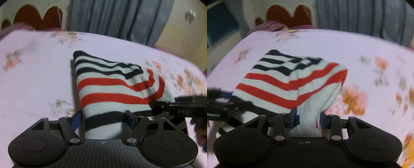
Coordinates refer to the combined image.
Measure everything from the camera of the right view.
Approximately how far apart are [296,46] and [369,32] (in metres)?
1.283

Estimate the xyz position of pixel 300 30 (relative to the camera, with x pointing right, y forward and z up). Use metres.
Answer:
(-0.041, 0.448, 0.302)

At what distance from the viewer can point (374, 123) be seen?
13.2cm

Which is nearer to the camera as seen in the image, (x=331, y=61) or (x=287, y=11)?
(x=331, y=61)

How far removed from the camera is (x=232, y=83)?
0.258m

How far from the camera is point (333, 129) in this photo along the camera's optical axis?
0.068 metres

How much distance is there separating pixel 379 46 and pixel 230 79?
24.00 inches

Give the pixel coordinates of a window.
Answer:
[218,25]

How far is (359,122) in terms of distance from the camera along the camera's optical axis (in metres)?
0.075

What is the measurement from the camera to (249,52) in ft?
1.266

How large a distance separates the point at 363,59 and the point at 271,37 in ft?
1.526

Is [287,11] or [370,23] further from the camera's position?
[287,11]

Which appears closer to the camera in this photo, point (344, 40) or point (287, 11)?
point (344, 40)

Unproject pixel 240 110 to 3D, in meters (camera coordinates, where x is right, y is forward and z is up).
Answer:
(-0.119, 0.135, -0.041)

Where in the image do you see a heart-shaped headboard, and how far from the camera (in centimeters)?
[289,14], 126.0 centimeters

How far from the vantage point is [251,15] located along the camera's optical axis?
1.421 m

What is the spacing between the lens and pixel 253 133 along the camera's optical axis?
5.4cm

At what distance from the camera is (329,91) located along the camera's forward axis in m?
0.143

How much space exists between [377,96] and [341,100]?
84 millimetres
